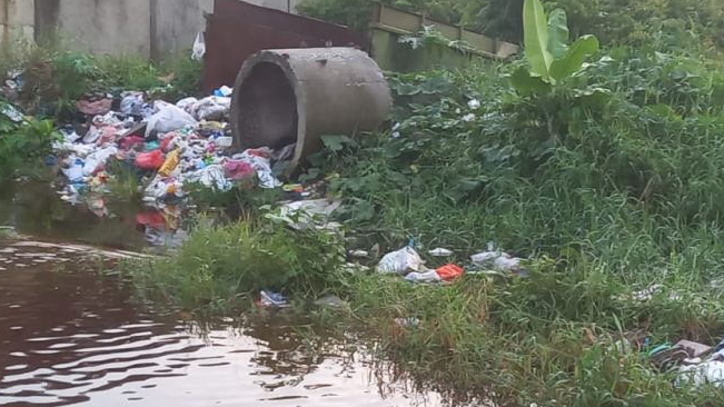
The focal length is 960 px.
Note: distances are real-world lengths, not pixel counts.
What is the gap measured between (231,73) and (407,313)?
6206 millimetres

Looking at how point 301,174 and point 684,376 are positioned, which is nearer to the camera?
point 684,376

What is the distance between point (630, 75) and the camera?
734 cm

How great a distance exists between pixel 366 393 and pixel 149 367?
892 millimetres

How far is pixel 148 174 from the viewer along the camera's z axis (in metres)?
8.70

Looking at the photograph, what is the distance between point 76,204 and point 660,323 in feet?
16.9

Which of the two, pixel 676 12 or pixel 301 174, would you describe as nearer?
pixel 301 174

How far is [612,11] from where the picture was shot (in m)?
10.5

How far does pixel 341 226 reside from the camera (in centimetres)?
618

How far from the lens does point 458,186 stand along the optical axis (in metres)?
6.37

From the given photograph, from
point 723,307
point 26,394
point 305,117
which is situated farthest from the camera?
point 305,117

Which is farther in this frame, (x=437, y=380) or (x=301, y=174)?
(x=301, y=174)

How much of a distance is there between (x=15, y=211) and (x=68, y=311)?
9.86 feet

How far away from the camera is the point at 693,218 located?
5741 millimetres

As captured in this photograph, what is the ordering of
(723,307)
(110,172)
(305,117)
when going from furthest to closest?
(110,172)
(305,117)
(723,307)

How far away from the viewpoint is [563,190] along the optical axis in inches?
233

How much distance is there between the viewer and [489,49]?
10200 millimetres

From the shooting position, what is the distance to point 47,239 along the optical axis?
627 cm

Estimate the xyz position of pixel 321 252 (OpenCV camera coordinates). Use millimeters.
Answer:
(-208, 258, 4991)

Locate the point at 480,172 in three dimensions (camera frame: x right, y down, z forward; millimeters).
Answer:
(805, -206, 6446)

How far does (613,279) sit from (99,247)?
129 inches

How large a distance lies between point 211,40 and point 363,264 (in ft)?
17.2

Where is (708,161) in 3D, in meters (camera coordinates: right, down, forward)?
(2.22, -0.27, 6.05)
